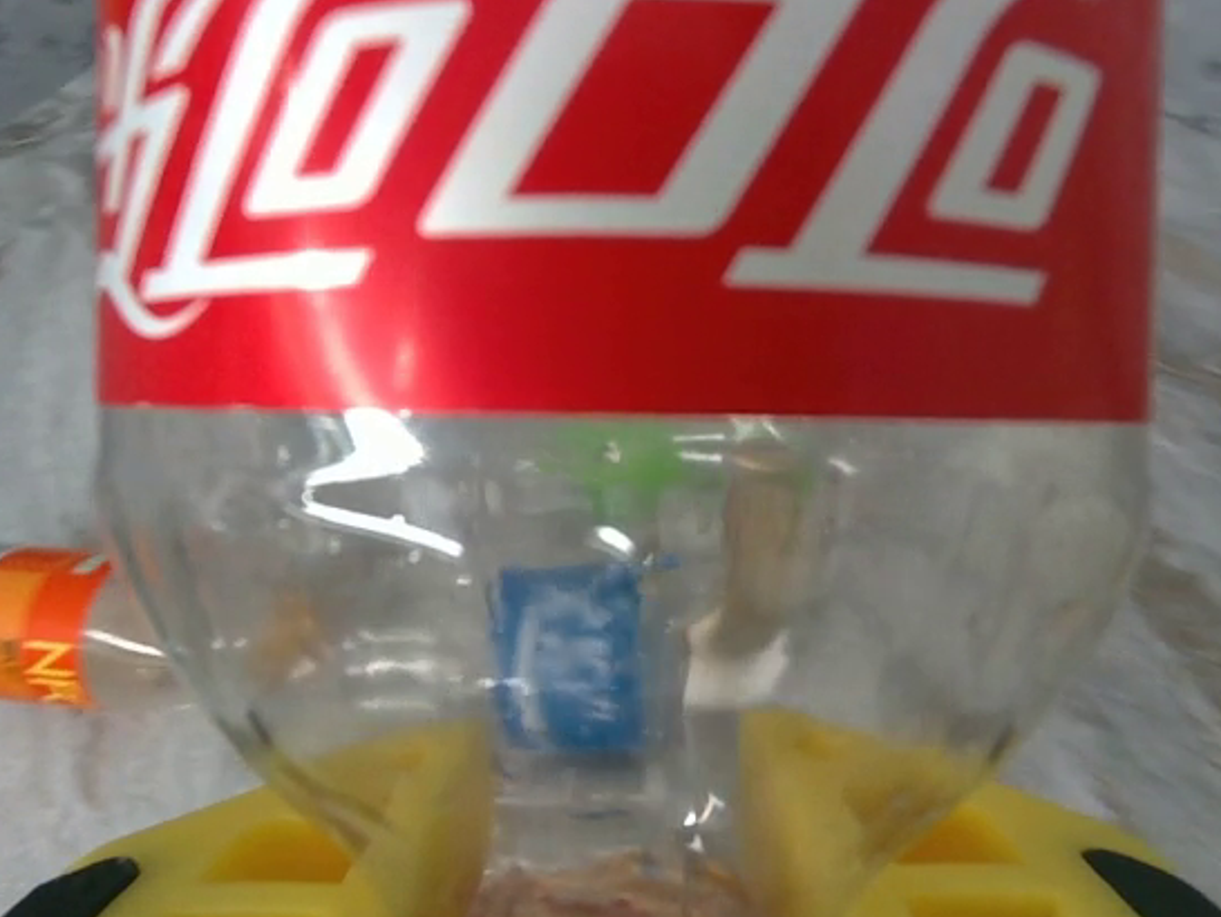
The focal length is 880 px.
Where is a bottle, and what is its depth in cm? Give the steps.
Location: (14, 622)
Edges: (32, 701), (47, 545)
Size in the image = √((47 − 32)² + (701 − 545)²) = 157 px
Actual size ≈ 5.6 cm
Distance = focal length × actual size / size in the image = 880 × 5.6 / 157 = 31.4 cm
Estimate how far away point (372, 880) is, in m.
0.061
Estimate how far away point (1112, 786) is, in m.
0.282
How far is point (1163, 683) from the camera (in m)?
0.294
